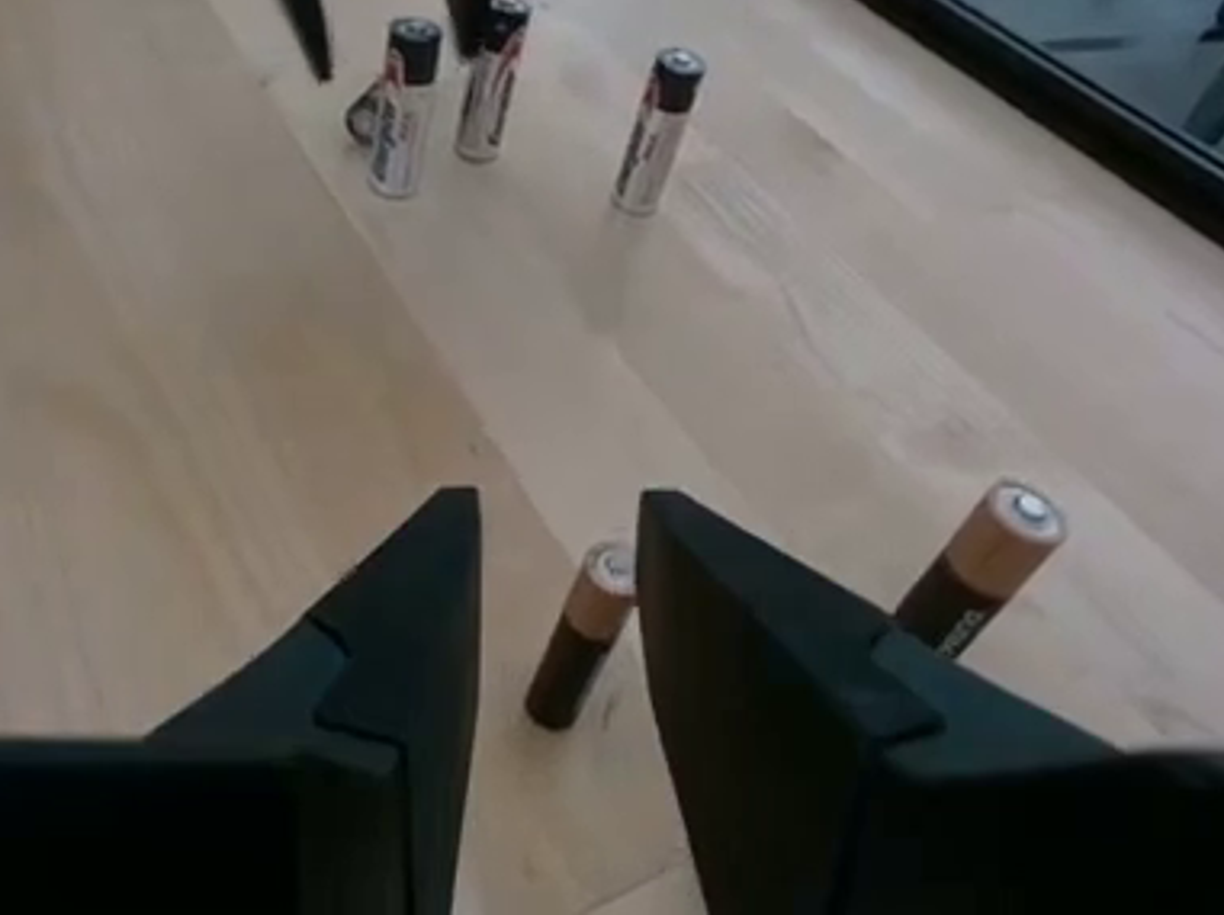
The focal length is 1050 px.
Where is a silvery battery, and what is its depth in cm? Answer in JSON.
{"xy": [676, 69], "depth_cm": 27.8}
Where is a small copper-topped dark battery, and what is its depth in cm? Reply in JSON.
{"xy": [605, 582], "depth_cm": 15.4}
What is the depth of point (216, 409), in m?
0.22
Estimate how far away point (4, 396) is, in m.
0.21
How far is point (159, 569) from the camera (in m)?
0.19
